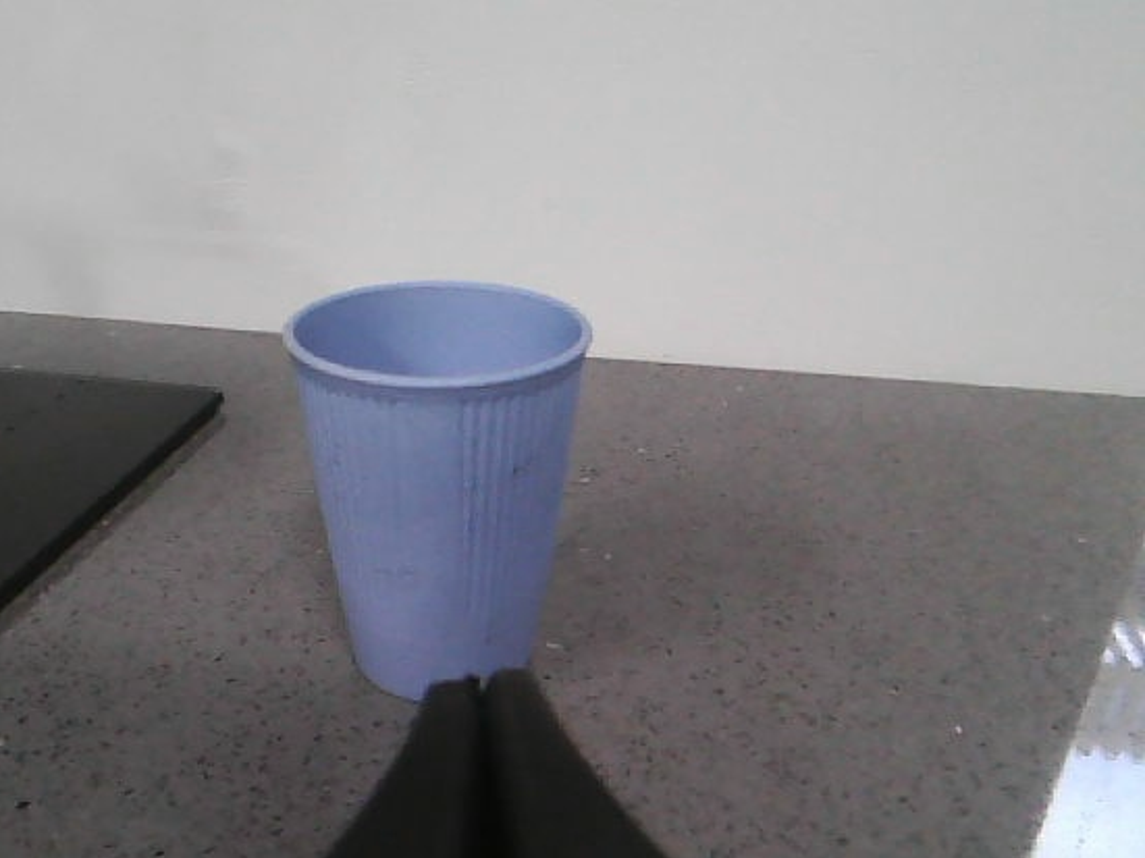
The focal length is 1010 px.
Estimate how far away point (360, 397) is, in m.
0.242
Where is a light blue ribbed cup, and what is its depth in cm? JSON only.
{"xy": [435, 383], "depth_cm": 23.6}
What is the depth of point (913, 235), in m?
0.499
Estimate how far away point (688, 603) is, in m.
0.345
